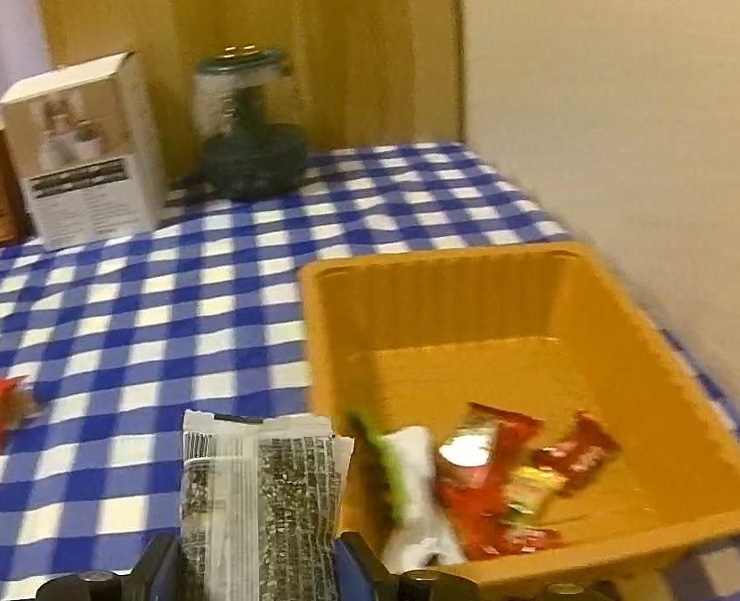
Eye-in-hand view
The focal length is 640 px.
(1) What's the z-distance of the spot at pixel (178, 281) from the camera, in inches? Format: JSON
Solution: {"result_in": 23}
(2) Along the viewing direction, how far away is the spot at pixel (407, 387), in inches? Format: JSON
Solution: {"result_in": 18}
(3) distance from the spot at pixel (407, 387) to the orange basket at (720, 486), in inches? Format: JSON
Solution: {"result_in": 9}
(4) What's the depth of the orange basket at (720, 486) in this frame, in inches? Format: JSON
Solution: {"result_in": 11}
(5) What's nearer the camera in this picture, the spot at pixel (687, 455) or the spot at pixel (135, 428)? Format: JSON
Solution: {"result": "spot at pixel (687, 455)"}
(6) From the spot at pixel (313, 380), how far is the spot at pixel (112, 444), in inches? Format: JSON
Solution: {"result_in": 6}
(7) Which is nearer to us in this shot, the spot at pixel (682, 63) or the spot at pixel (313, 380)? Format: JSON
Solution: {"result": "spot at pixel (313, 380)"}
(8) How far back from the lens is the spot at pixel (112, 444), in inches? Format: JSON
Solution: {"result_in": 16}
